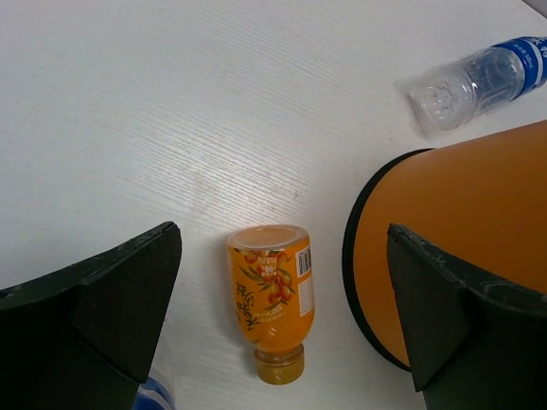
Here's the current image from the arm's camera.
**Relative to the gripper, is the blue-label bottle at pixel [483, 77] on the left? Return a boolean.**
false

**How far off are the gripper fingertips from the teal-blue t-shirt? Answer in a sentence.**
No teal-blue t-shirt in view, so I can't say.

